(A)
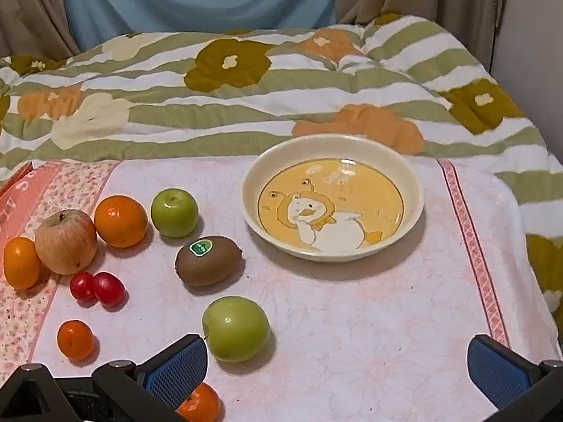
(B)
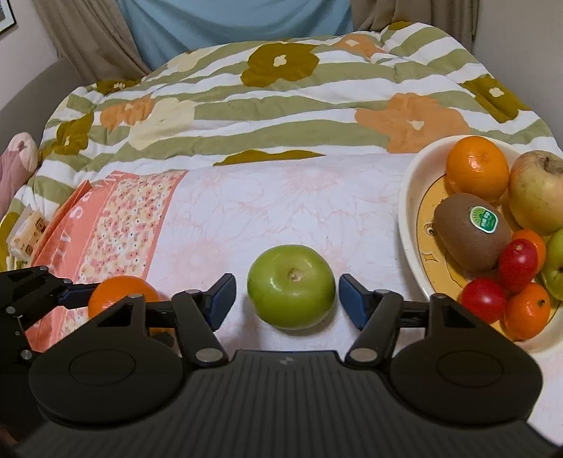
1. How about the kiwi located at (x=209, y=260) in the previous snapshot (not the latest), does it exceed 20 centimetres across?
nope
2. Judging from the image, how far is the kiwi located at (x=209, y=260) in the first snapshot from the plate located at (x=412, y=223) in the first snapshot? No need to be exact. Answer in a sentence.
In the real scene, the kiwi located at (x=209, y=260) in the first snapshot and the plate located at (x=412, y=223) in the first snapshot are separated by 20 centimetres, point to point.
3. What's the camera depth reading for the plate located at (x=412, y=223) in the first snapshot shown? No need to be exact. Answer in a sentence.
The plate located at (x=412, y=223) in the first snapshot shown lies at roughly 40 centimetres from the camera.
